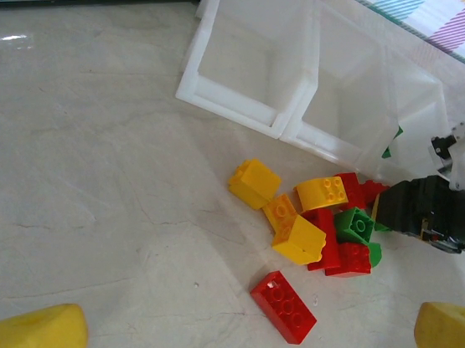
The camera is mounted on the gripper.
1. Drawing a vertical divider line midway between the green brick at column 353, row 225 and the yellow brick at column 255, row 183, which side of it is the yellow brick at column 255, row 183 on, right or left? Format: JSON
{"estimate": "left"}
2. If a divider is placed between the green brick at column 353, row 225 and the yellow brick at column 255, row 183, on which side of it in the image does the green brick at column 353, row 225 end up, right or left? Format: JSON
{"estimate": "right"}
